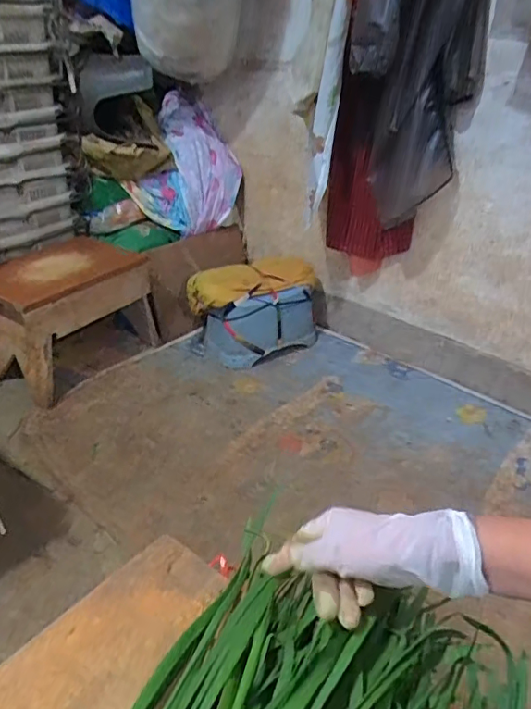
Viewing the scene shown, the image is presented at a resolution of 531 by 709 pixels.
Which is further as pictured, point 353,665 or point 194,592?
point 194,592

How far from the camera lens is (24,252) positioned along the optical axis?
4.734 feet

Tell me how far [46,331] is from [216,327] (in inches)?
17.27

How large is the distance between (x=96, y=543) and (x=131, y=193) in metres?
0.965

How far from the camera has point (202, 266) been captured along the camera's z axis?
1628 millimetres

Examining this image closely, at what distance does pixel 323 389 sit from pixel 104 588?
98.4cm

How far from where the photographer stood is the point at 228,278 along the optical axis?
55.24 inches

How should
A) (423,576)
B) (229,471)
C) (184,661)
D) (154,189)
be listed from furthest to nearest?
1. (154,189)
2. (229,471)
3. (184,661)
4. (423,576)

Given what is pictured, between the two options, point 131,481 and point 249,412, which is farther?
point 249,412

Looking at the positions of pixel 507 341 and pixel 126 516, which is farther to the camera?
pixel 507 341

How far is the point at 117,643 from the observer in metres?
0.424

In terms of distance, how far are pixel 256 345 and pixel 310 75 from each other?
676 mm

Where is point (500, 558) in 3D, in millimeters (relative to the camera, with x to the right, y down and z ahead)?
(160, 138, 356)

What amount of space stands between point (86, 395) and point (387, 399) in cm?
78.7

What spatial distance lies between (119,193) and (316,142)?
2.115 ft

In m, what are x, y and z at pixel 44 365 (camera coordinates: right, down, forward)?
(-0.544, 0.026, 1.297)

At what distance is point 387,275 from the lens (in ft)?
4.696

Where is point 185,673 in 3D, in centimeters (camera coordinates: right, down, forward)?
(-6.2, 24.6, 40.5)

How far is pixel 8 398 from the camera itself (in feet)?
4.538

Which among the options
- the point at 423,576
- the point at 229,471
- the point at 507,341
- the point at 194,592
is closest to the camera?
the point at 423,576

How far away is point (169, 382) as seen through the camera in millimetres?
1443

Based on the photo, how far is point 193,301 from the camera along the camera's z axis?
153.3cm

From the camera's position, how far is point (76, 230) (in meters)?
1.569
